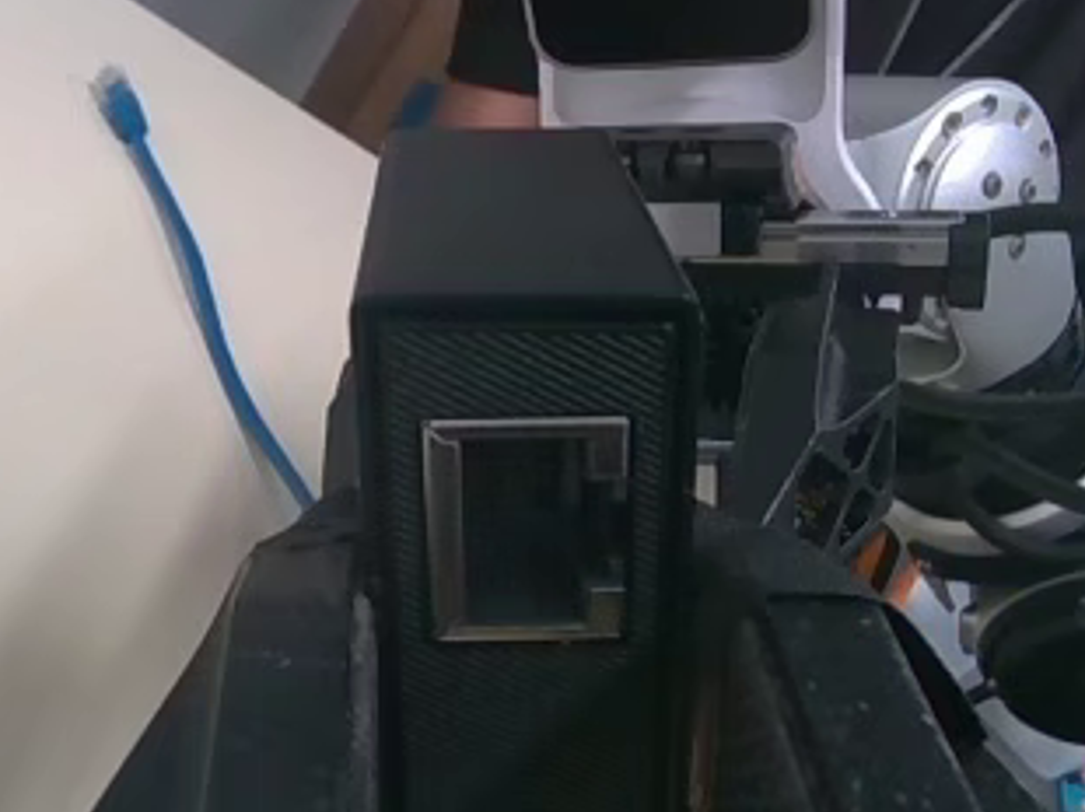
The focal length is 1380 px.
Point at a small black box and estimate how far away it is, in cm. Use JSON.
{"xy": [526, 600], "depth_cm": 8.4}
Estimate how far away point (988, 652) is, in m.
0.36
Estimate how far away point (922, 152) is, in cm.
27.6
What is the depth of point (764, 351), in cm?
15.7
